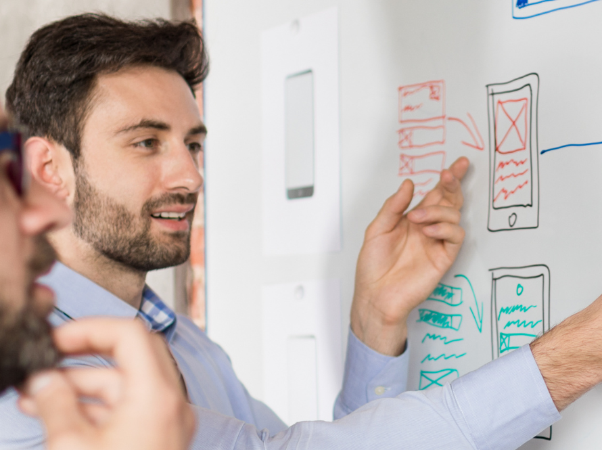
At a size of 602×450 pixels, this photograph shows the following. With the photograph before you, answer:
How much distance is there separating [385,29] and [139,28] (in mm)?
441

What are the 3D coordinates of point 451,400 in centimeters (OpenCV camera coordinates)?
(19, 22, 114)

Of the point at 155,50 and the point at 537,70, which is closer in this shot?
the point at 537,70

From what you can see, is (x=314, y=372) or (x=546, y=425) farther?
(x=314, y=372)

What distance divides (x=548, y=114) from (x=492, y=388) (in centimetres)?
44

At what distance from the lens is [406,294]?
4.82 feet

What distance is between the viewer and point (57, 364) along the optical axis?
30.1 inches

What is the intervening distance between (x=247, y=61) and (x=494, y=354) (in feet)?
3.13

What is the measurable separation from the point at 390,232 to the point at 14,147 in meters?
0.84

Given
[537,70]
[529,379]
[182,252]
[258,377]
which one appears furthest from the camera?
[258,377]

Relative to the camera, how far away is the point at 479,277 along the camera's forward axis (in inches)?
56.7

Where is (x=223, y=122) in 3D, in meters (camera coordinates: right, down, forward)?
(-0.17, -0.23, 2.14)

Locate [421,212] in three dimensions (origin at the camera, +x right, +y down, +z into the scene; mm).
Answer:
(189, -19, 1439)

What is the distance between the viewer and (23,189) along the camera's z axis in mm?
770

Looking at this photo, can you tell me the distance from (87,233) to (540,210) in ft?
2.46

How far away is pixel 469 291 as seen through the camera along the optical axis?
146cm

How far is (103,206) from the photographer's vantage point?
160cm

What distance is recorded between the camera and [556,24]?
52.8 inches

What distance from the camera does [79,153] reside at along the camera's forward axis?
5.38 ft

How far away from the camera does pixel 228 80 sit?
2.12 metres

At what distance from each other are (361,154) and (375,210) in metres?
0.12

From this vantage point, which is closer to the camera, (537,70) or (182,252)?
(537,70)

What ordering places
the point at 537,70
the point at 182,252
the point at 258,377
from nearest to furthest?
the point at 537,70, the point at 182,252, the point at 258,377
